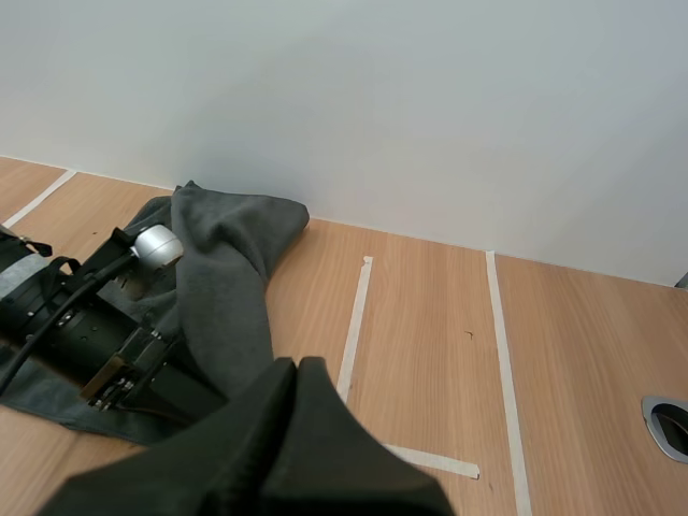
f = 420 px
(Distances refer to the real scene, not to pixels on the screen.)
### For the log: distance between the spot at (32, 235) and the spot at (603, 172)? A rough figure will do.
27 in.

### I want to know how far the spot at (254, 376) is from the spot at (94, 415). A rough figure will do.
5 in.

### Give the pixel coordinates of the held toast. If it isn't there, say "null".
null

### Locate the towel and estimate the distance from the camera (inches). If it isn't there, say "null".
(227, 259), 18 in

